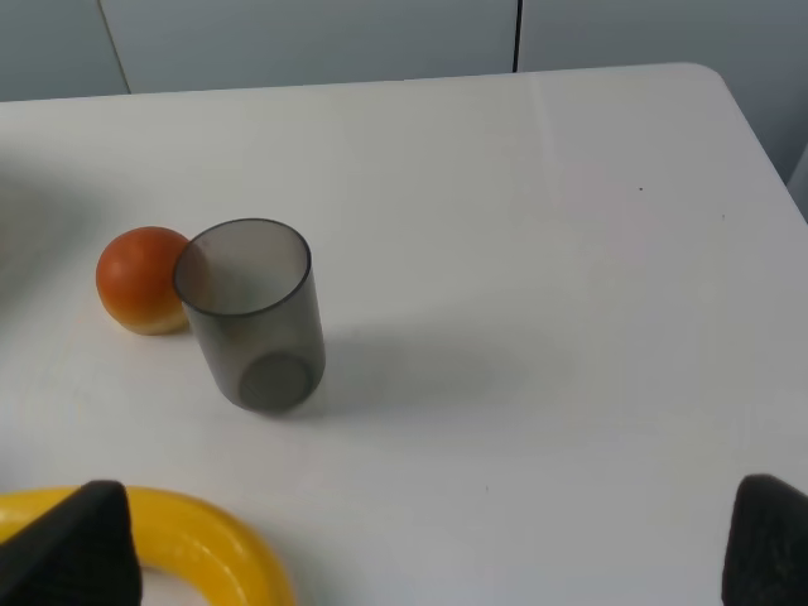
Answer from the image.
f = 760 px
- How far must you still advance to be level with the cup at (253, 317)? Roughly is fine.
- About 9 inches
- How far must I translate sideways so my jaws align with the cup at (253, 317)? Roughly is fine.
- 3 inches left
